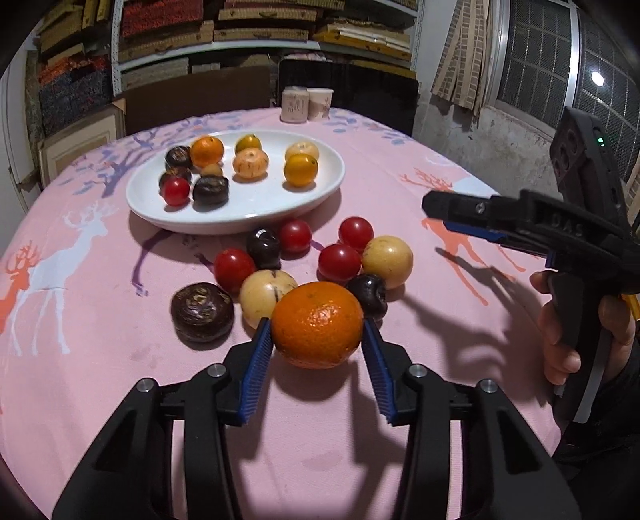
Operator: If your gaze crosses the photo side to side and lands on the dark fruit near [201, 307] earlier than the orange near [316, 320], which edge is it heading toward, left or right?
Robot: right
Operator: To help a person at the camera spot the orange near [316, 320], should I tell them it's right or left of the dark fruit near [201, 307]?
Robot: right
